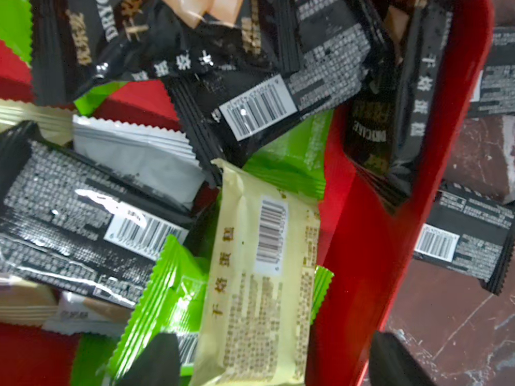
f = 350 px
Which way would a fan aimed from the black cookie packet at pixel (466, 241) at the face-up cream packet at pixel (248, 377) push the air, right or left as seen by the camera? left
Viewed from the camera, which direction does the face-up cream packet at pixel (248, 377) move if it trades places with the black cookie packet at pixel (466, 241): right or left? right
Sorting objects by depth in ascending order, with depth measured from the camera, which comes last, the face-up cream packet at pixel (248, 377) or the black cookie packet at pixel (466, 241)? the black cookie packet
Flicking between left and right images of a stereo camera here, which would appear to jump less: the black cookie packet at pixel (466, 241) or the face-up cream packet at pixel (248, 377)? the black cookie packet
